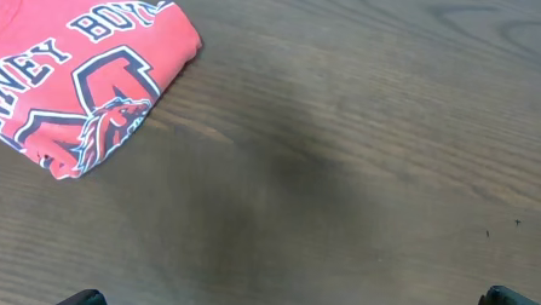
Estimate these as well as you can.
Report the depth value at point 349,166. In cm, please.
38.3 cm
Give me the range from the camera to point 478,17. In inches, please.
19.9 in
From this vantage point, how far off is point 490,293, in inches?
3.5 in
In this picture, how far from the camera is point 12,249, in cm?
31.2 cm
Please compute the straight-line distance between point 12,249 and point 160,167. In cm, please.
12.9 cm
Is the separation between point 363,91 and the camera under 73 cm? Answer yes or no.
yes
